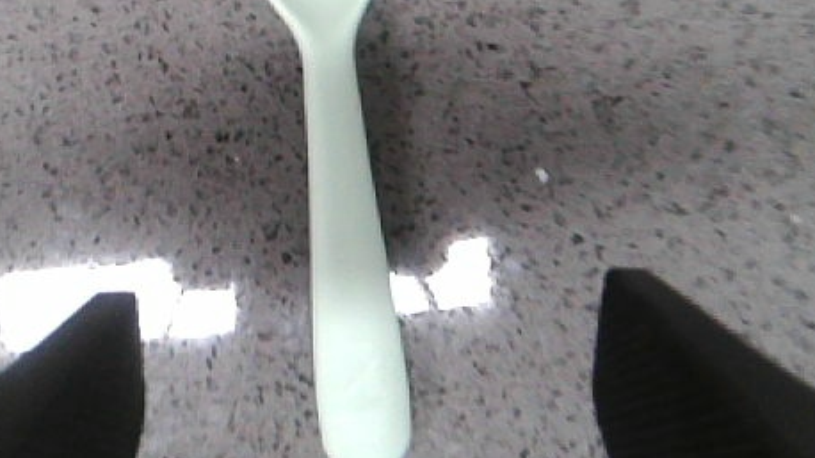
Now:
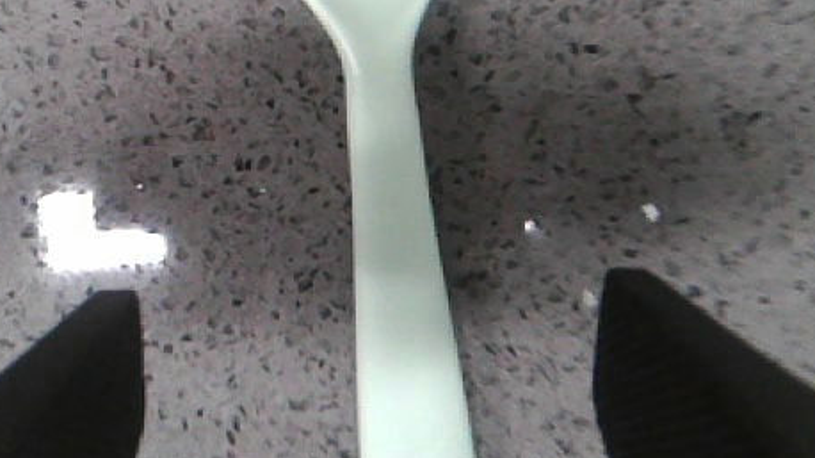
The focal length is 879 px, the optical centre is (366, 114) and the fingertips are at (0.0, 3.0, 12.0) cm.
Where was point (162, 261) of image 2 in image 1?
[156, 215]
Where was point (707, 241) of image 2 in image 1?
[585, 197]
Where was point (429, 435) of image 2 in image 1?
[369, 355]
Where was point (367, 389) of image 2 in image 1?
[319, 318]
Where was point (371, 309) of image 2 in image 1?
[323, 251]
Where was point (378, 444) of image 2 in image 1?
[327, 363]
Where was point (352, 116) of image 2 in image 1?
[308, 94]
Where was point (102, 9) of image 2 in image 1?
[113, 14]
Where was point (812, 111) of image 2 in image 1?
[661, 95]
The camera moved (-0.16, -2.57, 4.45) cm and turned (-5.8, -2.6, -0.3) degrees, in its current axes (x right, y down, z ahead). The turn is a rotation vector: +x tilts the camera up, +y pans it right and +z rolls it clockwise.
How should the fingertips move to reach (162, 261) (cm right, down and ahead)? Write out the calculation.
Match in image 1: (156, 215)
Lens distortion: small
Without the rotation = (156, 215) rotated by (5.8, 2.6, 0.3) degrees = (199, 124)
Disparity in y = 124 - 261 = -137 px
Pixels from centre = 124 - 114 = 10 px
Depth = (focal length * move down - pixels from centre * move ahead) / disparity = (879 * (-2.57) - 10 * 4.45) / (-137) = (-2259.03 - 44.5) / (-137) = -2303.53 / (-137) = 16.8 cm
Right of the camera = (x - centre x) * depth / focal length = (162 - 366) * 16.8 / 879 = -3.9 cm
Down from the camera = (y - centre y) * depth / focal length = (261 - 114) * 16.8 / 879 = 2.8 cm
Offset = (right, down, depth) - fingertips = (-3.9, 2.8, 16.8) - (0.0, 3.0, 12.0) = (-3.9, -0.2, 4.8) cm
Between the fingers? no
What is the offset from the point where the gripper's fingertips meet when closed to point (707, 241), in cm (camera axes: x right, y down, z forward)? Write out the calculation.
Match in image 1: (585, 197)
Lens distortion: small
Without the rotation = (585, 197) rotated by (5.8, 2.6, 0.3) degrees = (627, 109)
Disparity in y = 109 - 241 = -132 px
Pixels from centre = 109 - 114 = -5 px
Depth = (focal length * move down - pixels from centre * move ahead) / disparity = (879 * (-2.57) - (-5) * 4.45) / (-132) = (-2259.03 - (-22.25)) / (-132) = -2236.78 / (-132) = 16.9 cm
Right of the camera = (x - centre x) * depth / focal length = (707 - 366) * 16.9 / 879 = 6.6 cm
Down from the camera = (y - centre y) * depth / focal length = (241 - 114) * 16.9 / 879 = 2.4 cm
Offset = (right, down, depth) - fingertips = (6.6, 2.4, 16.9) - (0.0, 3.0, 12.0) = (6.6, -0.6, 4.9) cm
Between the fingers? no
